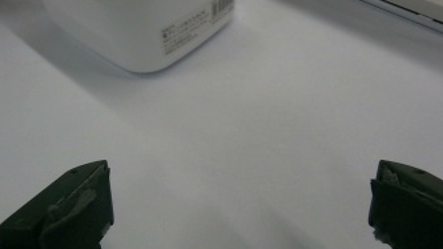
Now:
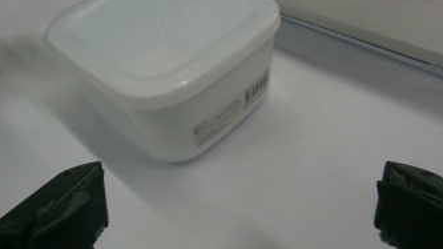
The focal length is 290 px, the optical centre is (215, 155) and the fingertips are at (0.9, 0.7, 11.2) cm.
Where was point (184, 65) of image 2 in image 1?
out of view
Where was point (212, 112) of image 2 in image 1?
[180, 16]
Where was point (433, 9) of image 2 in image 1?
out of view
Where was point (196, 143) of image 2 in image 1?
[164, 49]
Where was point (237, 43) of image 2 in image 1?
out of view
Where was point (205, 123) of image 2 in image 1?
[173, 26]
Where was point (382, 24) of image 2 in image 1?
out of view
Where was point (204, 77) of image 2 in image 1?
out of view
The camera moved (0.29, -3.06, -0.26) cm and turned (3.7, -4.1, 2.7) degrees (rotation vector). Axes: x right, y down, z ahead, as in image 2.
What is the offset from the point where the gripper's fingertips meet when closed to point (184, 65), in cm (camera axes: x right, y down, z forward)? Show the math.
Same point in image 1: out of view, so can't triangulate
Estimated depth: about 14.0 cm
Right of the camera = (x - centre x) * depth / focal length = (184 - 215) * 14.0 / 290 = -1.5 cm
Down from the camera = (y - centre y) * depth / focal length = (65 - 155) * 14.0 / 290 = -4.3 cm
From the fingertips = (right, down, depth) - fingertips = (-1.5, -4.3, 14.0) - (0.9, 0.7, 11.2) = (-2.4, -5.0, 2.8) cm
Would the fingertips close on that exact spot? no
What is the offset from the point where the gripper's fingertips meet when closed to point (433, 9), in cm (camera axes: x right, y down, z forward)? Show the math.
Same point in image 1: out of view, so can't triangulate
Estimated depth: about 23.1 cm
Right of the camera: about 17.5 cm
Down from the camera: about -11.7 cm
From the fingertips = (right, down, depth) - fingertips = (17.5, -11.7, 23.1) - (0.9, 0.7, 11.2) = (16.6, -12.4, 11.9) cm
Would the fingertips close on that exact spot? no
